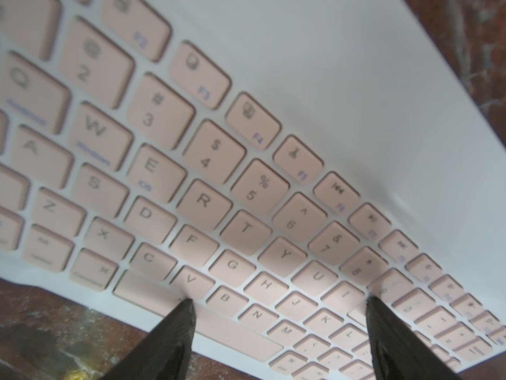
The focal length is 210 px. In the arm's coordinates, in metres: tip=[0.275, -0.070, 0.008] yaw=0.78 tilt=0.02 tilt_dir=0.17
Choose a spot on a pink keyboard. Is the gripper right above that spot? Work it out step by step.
Pink keyboard: at (164, 202)
Where the gripper would land: (280, 309)
Error right in the image ~ -0.038 m
Error up in the image ~ 0.053 m
Image right, in the arm's axes = (cos(yaw), sin(yaw)) = (cos(0.78), sin(0.78)) = (0.711, 0.703)
Image up, in the arm's axes = (-sin(yaw), cos(yaw)) = (-0.703, 0.711)
Move = error right * image right + error up * image up = -0.038 * (0.711, 0.703) + 0.053 * (-0.703, 0.711) = (-0.064, 0.011) m
Target = tip + move = (0.275, -0.070) + (-0.064, 0.011) = (0.211, -0.059) m
Distance to move = sqrt((-0.064)**2 + 0.011**2) = 0.065 m
Lined up (within 0.02 m)? 0.065 >= 0.02, so no
